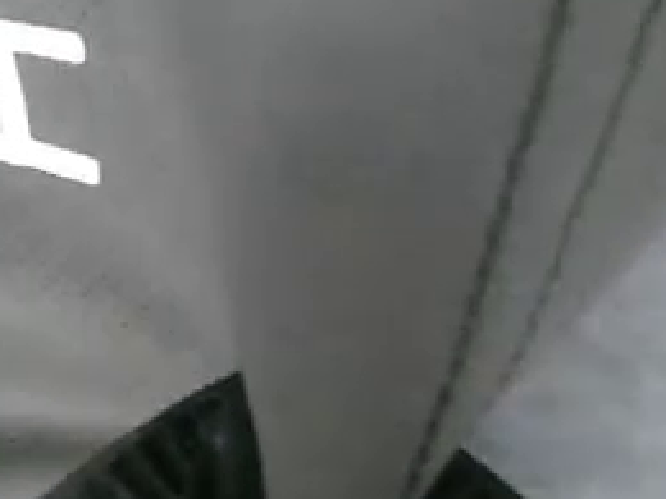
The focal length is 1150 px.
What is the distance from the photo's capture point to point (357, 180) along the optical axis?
11.9 centimetres

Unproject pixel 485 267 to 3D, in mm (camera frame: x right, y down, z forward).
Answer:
(16, 2, 124)

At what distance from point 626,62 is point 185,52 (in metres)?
0.04

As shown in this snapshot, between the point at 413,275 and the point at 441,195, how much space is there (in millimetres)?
10

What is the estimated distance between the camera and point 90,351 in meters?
0.14

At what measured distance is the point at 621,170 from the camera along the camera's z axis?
11.9 centimetres

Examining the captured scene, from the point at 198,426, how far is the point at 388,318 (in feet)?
0.08

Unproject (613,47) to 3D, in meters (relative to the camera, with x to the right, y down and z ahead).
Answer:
(0.027, -0.020, 0.110)

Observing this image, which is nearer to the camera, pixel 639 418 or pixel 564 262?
pixel 564 262

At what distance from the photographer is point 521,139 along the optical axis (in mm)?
115

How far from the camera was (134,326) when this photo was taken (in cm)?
14.2

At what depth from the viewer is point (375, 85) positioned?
0.11 metres

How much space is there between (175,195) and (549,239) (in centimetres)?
4.2

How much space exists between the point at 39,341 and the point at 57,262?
1.2 centimetres

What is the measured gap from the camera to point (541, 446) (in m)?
0.15

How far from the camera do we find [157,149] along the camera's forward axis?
0.13m

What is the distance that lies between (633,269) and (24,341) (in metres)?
0.07

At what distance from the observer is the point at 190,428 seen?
0.397ft

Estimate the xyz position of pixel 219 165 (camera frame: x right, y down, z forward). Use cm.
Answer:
(-1.2, -0.9, 12.4)
